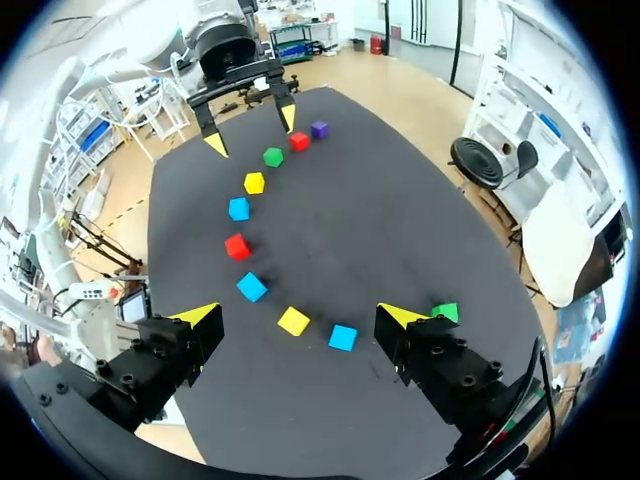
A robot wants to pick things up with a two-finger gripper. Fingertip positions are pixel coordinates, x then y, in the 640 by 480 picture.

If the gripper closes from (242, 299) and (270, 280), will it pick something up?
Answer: Yes

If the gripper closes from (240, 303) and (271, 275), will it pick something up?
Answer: Yes

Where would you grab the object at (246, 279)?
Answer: [[244, 302], [266, 276]]

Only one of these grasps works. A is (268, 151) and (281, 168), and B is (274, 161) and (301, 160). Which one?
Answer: A

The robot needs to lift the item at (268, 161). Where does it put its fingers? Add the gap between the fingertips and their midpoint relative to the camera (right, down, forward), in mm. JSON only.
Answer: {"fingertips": [[260, 165], [287, 155]], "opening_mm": 65, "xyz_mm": [-70, -162, 452]}

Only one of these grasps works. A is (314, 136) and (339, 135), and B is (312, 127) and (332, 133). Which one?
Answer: B

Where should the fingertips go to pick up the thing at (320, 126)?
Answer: [[313, 140], [328, 126]]

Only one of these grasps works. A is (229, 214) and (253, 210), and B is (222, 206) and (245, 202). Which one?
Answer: A

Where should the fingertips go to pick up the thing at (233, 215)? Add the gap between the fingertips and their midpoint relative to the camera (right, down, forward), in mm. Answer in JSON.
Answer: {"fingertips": [[237, 229], [246, 195]], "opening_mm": 79, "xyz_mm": [-122, -39, 393]}

